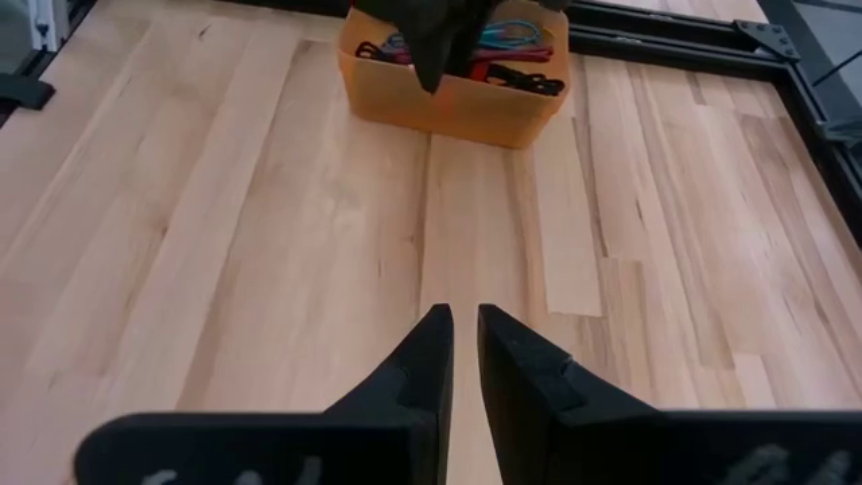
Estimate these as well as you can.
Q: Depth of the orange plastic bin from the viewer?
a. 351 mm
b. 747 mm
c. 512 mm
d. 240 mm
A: a. 351 mm
